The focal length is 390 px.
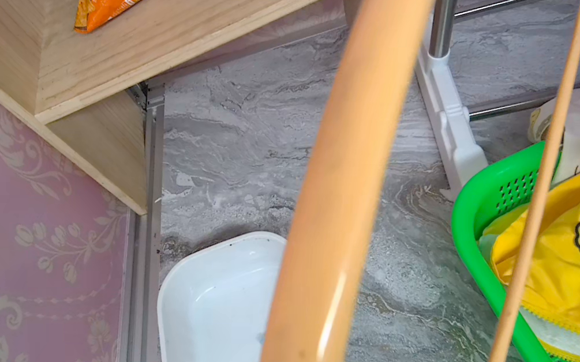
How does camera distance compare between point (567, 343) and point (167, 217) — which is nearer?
point (567, 343)

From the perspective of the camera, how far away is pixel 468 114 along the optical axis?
0.475m

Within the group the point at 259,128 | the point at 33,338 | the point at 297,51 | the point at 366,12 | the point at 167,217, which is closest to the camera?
the point at 366,12

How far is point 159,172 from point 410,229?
37.4 centimetres

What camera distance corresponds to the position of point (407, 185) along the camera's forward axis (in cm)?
49.1

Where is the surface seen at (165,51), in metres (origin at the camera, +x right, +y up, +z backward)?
(-0.123, 0.118, -0.388)

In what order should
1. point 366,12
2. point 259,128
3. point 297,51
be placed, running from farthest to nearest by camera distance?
point 297,51
point 259,128
point 366,12

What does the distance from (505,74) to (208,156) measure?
415 mm

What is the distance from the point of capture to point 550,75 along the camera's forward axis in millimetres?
527

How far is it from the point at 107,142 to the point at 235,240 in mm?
240

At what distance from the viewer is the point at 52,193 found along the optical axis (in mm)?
457

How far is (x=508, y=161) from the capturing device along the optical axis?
14.73 inches

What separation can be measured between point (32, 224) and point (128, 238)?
0.178m

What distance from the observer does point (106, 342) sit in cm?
48.5

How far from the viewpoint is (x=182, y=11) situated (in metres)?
0.411

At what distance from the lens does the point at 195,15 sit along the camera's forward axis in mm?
401

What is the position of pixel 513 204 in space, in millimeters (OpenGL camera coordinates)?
(220, -24, -401)

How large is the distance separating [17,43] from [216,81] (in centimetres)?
29.7

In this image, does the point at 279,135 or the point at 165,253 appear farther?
the point at 279,135

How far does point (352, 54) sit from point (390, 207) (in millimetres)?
443

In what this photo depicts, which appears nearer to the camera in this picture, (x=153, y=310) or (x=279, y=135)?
(x=153, y=310)

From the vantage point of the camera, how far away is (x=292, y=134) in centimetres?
56.8

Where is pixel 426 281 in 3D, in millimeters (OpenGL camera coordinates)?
(147, -105, -428)
